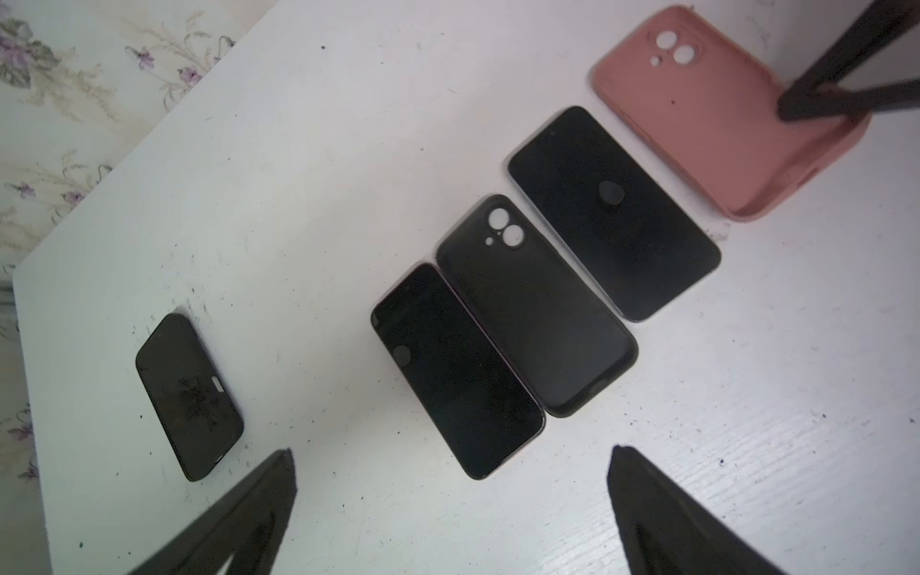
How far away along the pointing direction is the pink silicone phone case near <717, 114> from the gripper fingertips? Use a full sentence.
The gripper's remaining advance to be level with the pink silicone phone case near <717, 114> is 18.5 cm.
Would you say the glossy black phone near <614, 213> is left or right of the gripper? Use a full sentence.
With the gripper as reference, the glossy black phone near <614, 213> sits to the right.
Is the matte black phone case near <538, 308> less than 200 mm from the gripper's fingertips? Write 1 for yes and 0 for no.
1
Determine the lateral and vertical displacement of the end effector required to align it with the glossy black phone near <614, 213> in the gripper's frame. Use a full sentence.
To center the glossy black phone near <614, 213> on the tool axis, the gripper moves 11.7 cm to the right and 2.6 cm up.
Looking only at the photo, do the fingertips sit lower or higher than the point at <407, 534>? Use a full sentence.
The fingertips are higher in the photo.
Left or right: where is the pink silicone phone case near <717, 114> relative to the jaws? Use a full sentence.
From the hand's current position, the pink silicone phone case near <717, 114> is to the right.
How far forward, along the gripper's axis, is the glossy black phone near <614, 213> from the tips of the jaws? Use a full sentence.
The along-axis distance from the fingertips to the glossy black phone near <614, 213> works out to 16.3 cm.
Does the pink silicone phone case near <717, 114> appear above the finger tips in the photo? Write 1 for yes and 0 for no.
1.
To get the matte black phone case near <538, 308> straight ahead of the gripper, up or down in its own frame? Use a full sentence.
In the gripper's frame, pointing straight at the matte black phone case near <538, 308> requires the gripper to move down.
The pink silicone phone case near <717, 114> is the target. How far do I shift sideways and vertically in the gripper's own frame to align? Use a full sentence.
The in-plane displacement from the gripper axis to the pink silicone phone case near <717, 114> amounts to 18.6 cm to the right and 8.6 cm up.
